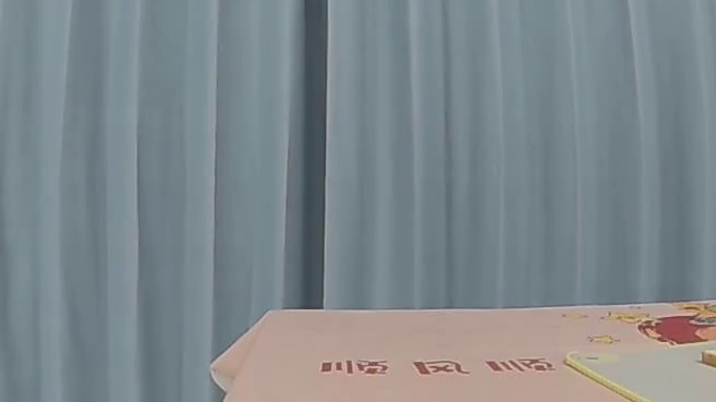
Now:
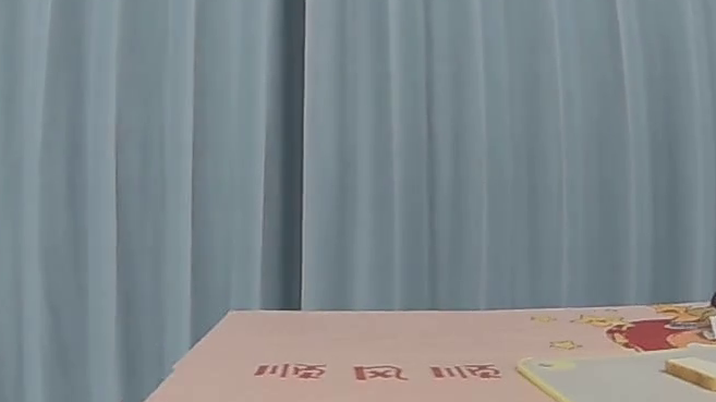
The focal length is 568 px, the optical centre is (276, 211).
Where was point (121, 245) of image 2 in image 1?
[142, 245]
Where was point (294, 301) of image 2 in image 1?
[318, 301]
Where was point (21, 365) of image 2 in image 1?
[38, 365]
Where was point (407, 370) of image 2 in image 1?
[465, 364]
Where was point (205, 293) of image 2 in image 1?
[227, 294]
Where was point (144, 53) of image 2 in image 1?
[165, 54]
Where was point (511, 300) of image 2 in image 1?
[527, 299]
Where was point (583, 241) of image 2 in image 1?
[596, 241]
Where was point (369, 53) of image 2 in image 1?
[390, 57]
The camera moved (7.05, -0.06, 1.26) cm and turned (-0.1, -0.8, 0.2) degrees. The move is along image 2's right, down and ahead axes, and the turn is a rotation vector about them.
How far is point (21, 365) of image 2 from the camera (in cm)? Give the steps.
Same point in image 1: (38, 365)
Lens distortion: too large to triangulate
Depth by eye: about 145.1 cm
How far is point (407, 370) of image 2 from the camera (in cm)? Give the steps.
Same point in image 1: (465, 364)
Lens distortion: too large to triangulate
Depth by eye: about 53.1 cm
